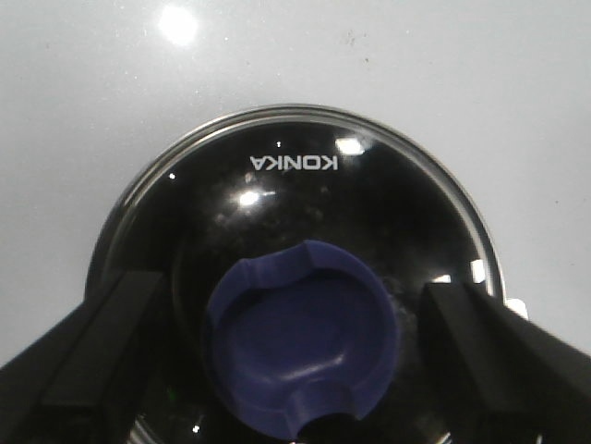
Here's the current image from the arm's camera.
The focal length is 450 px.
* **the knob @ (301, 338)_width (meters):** 0.060
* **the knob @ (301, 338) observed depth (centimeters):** 14.6
